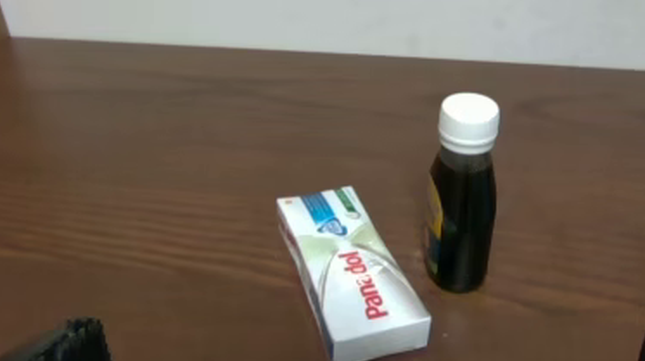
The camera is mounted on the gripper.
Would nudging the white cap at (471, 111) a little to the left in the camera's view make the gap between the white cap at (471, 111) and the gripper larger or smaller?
smaller
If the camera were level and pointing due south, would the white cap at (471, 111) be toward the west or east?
west
